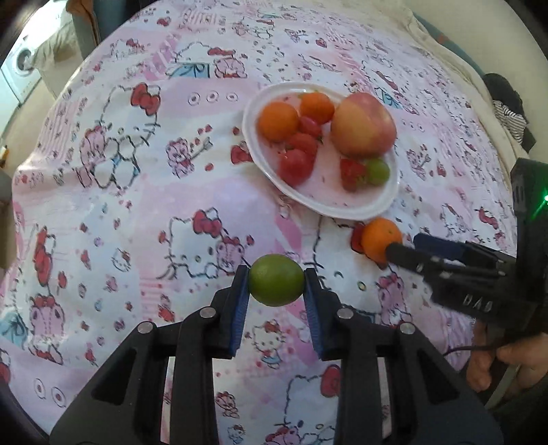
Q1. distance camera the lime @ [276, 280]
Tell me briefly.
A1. Maybe 4.2 in.

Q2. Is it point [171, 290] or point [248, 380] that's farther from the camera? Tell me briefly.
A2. My answer is point [171, 290].

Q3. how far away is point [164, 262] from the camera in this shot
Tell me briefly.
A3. Maybe 5.6 in.

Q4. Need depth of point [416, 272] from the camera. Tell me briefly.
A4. The camera is 5.1 in from point [416, 272].

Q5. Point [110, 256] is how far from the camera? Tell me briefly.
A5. Roughly 5.1 in from the viewpoint.

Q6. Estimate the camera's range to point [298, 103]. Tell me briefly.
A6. It's about 9.7 in away.

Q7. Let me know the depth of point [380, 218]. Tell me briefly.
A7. About 7.6 in.

